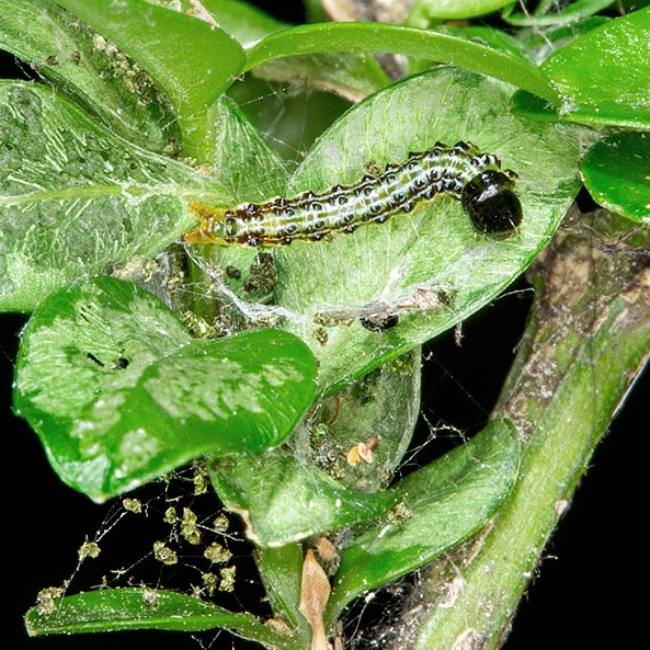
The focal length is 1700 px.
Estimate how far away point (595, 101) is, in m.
0.056
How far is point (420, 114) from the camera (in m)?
0.062
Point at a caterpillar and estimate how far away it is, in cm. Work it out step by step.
Location: (372, 201)
Edge pixels: (184, 237), (516, 174)
Span in the image = √((516 − 184)² + (237 − 174)²) = 338 px
Real span ≈ 1.3 cm
Depth = focal length × real span / span in the image = 1700 × 1.3 / 338 = 6.5 cm
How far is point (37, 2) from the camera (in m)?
0.061
